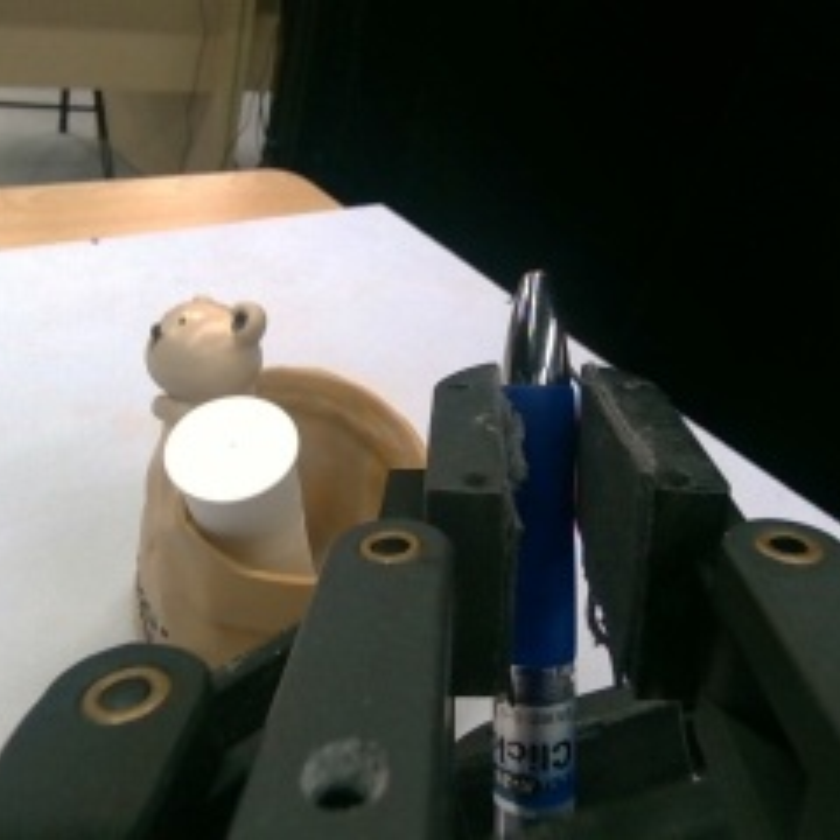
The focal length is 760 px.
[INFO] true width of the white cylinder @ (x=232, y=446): 2.2 centimeters.
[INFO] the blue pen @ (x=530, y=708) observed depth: 8.8 centimeters.
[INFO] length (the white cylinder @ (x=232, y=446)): 3.5 centimeters.
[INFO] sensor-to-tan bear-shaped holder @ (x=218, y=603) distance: 16.2 centimeters.
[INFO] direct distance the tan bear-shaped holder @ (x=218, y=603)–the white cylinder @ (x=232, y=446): 3.5 centimeters.
